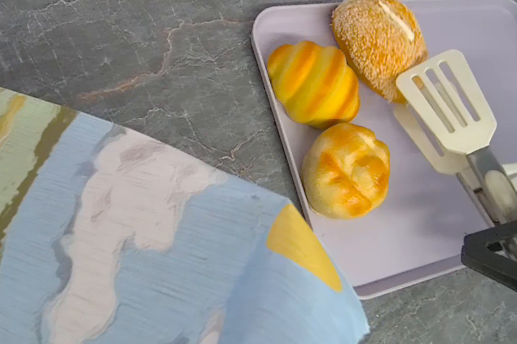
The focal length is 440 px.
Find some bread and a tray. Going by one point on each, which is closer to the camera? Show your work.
Bread: pixel (345, 169), depth ≈ 35.6 cm
Tray: pixel (397, 246), depth ≈ 40.1 cm
Depths: 35.6 < 40.1
Answer: bread
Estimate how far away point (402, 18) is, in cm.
41.3
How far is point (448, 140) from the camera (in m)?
0.358
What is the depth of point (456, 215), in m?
0.430
